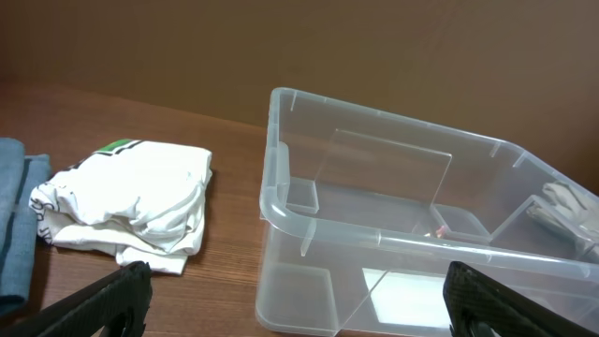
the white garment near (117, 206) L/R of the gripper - left
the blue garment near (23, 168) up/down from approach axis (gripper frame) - 63 millimetres down
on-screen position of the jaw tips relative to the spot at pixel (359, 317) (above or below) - above
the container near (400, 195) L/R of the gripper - right
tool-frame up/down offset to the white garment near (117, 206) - 80 millimetres down
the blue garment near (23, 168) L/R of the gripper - left
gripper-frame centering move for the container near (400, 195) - 165 millimetres right / 188 millimetres down
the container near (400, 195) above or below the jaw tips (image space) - above
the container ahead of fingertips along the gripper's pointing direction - 363 millimetres
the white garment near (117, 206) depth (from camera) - 276 millimetres
